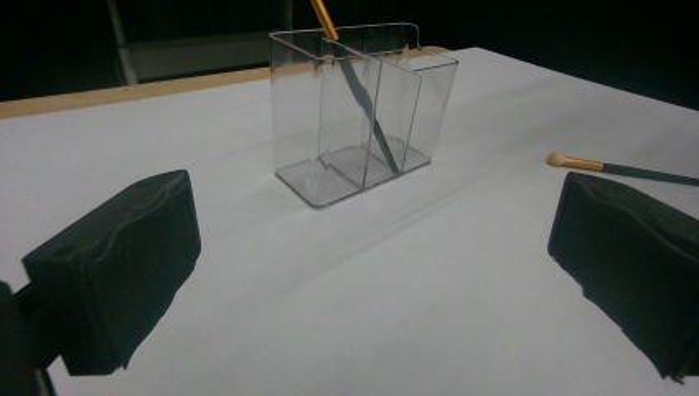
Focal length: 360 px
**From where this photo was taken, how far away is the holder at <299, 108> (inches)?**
9.1 inches

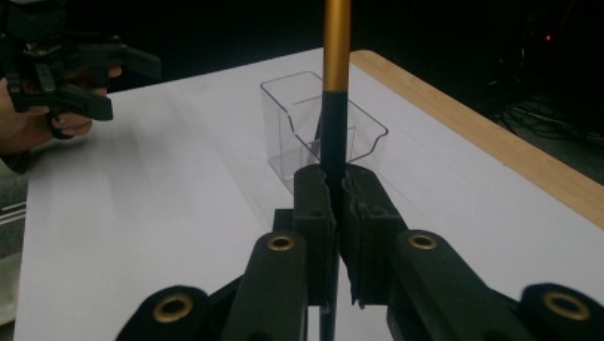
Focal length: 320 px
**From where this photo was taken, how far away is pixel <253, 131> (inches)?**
17.0 inches

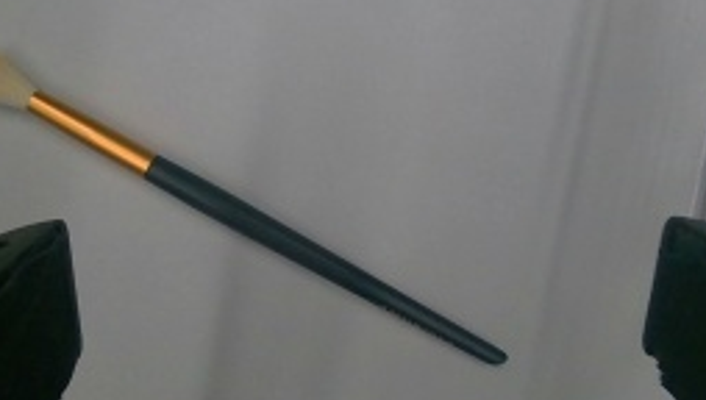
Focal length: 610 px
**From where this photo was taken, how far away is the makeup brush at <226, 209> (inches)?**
6.2 inches

